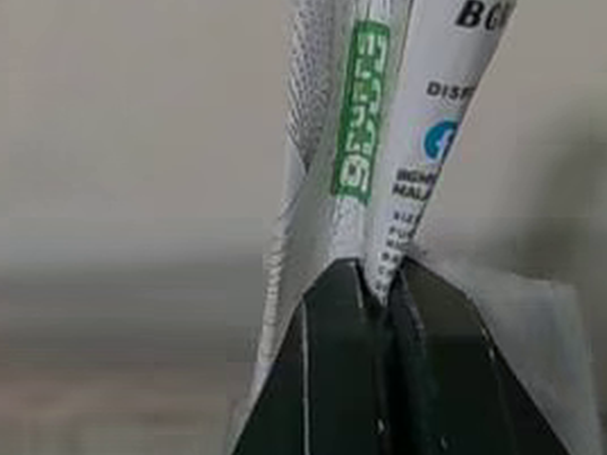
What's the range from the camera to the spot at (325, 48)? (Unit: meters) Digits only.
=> 0.105
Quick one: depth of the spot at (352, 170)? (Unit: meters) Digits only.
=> 0.109
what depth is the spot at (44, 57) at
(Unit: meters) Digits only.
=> 0.312
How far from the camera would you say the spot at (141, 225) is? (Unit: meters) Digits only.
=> 0.281
